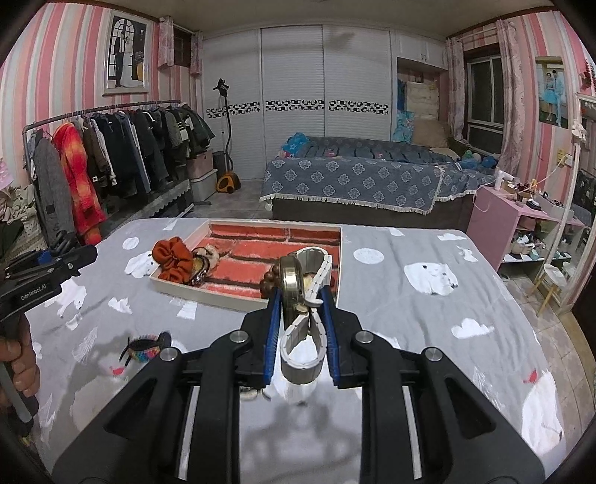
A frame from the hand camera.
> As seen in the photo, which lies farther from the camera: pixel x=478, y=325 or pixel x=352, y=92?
pixel x=352, y=92
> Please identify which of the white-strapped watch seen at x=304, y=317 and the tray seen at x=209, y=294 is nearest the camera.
white-strapped watch
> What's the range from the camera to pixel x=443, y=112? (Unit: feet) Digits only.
8.9
